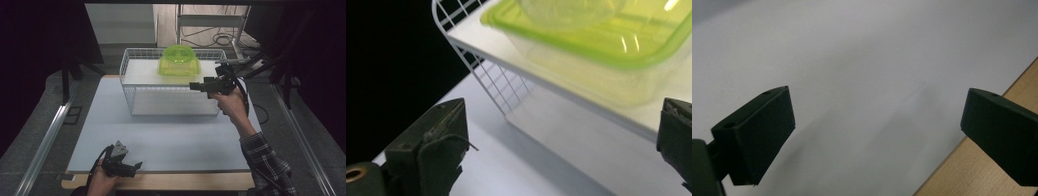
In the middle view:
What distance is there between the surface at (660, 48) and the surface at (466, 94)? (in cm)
49.0cm

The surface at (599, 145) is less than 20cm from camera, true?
no

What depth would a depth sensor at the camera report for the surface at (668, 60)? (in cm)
10.5cm

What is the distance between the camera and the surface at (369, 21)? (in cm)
97.9cm

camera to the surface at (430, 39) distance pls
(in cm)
111.3cm

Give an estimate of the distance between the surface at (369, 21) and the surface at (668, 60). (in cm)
112.0cm

